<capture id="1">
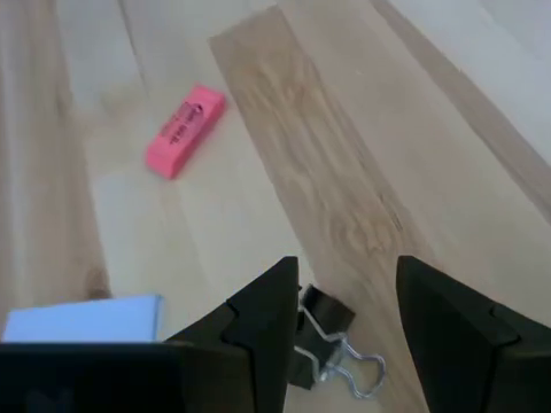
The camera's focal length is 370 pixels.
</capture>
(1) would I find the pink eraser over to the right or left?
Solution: left
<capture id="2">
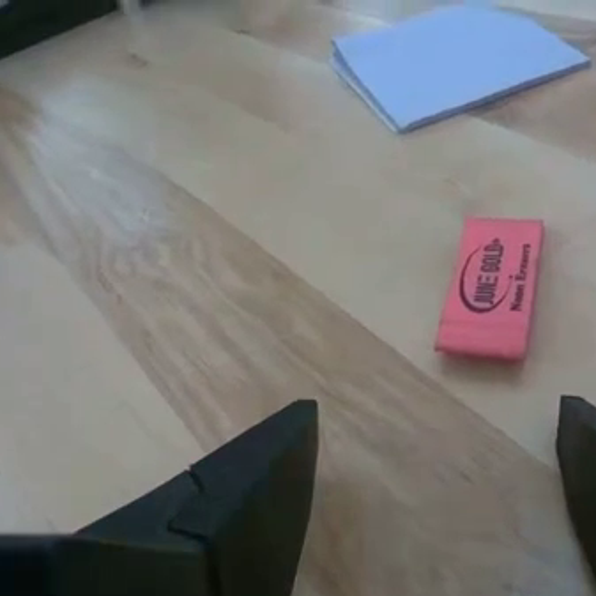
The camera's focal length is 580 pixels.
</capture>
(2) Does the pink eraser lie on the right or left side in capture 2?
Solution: right
